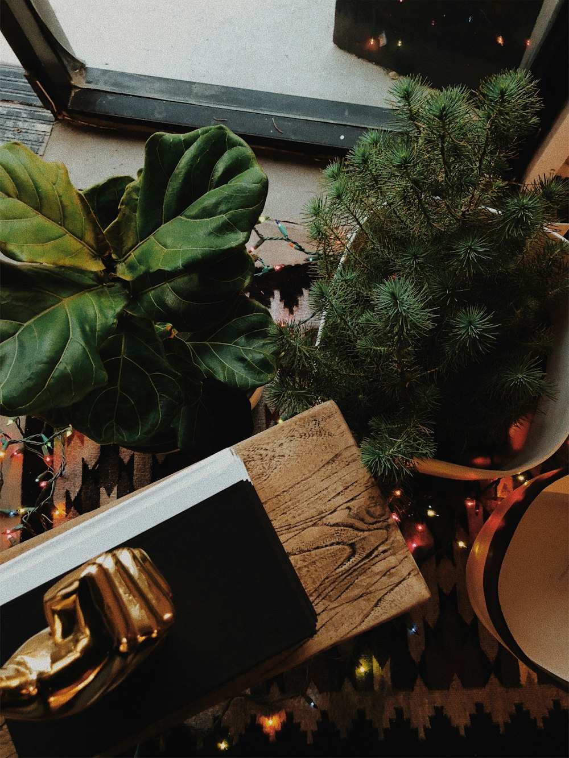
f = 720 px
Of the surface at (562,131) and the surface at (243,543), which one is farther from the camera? surface at (562,131)
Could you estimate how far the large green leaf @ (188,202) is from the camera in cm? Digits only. 101.1
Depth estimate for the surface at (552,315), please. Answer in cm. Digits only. 122.4
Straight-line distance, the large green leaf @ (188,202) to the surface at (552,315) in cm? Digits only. 64.4
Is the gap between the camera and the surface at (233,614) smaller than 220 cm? Yes
